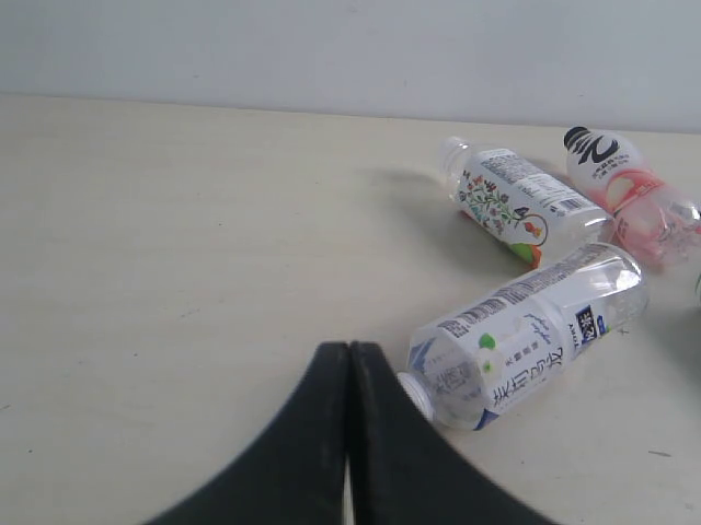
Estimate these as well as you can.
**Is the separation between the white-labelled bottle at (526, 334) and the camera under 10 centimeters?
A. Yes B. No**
B

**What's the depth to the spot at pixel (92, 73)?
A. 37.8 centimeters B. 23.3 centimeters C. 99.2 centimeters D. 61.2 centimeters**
D

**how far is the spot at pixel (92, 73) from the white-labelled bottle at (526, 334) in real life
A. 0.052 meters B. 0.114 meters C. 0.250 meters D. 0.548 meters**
D

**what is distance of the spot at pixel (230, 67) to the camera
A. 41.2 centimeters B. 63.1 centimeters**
B

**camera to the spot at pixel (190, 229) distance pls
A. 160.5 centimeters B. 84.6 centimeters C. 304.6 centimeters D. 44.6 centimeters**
D

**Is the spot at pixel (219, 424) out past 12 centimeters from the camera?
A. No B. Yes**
B

